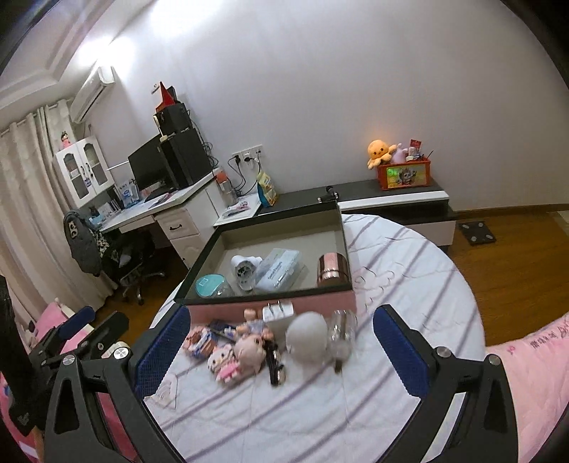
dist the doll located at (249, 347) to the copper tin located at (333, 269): 0.150 m
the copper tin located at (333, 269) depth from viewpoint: 0.293 m
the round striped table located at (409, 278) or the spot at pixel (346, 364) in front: The spot at pixel (346, 364)
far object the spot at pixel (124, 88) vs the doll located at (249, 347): The spot at pixel (124, 88)
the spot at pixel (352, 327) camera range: 0.244 m
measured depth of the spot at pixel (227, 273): 0.436 m
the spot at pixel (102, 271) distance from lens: 1.886 m
